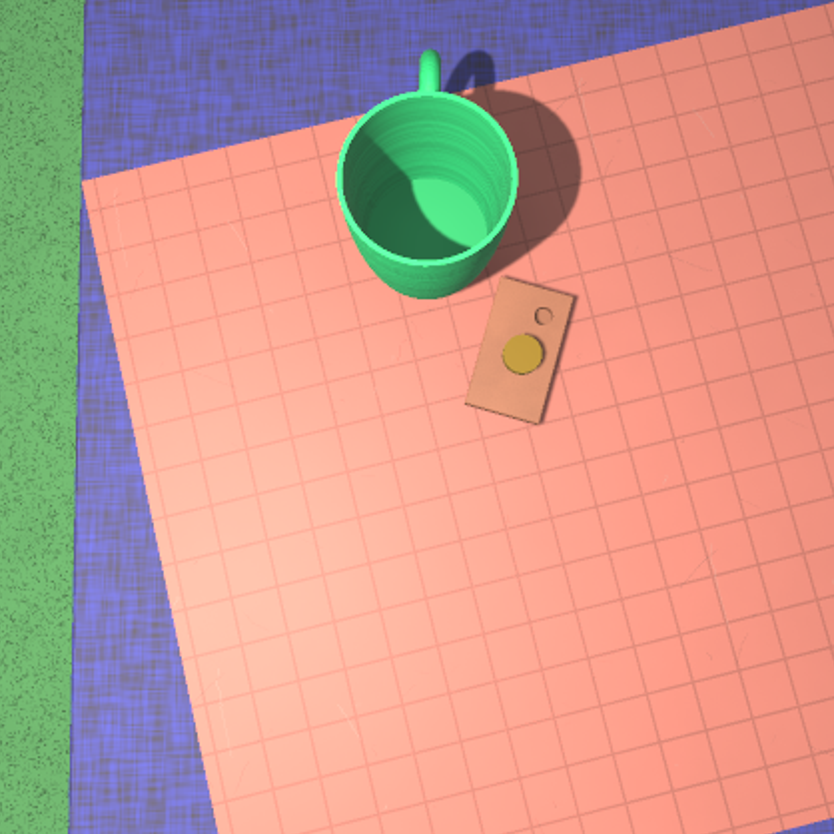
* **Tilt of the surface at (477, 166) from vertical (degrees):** 4
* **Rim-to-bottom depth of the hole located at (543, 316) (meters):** 0.005
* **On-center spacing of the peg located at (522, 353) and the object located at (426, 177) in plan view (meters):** 0.080
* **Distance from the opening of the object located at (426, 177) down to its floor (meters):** 0.091
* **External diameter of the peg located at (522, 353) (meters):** 0.020
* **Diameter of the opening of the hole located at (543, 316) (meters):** 0.010
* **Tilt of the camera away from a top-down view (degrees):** 6
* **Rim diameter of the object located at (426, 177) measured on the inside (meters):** 0.074
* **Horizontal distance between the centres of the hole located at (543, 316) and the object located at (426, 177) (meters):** 0.074
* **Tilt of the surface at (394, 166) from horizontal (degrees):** 84
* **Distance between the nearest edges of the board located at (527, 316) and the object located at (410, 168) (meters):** 0.010
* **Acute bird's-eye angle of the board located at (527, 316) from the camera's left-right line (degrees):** 74
